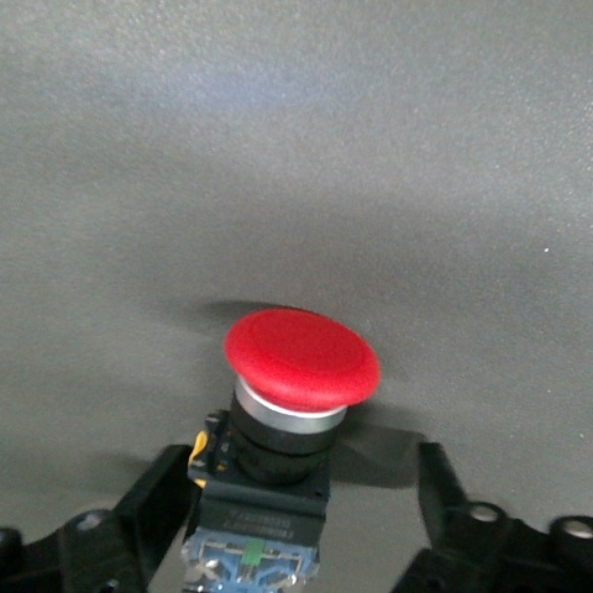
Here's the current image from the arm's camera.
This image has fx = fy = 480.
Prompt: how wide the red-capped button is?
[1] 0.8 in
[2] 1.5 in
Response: [2] 1.5 in

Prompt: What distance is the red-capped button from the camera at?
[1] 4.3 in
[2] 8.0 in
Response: [1] 4.3 in

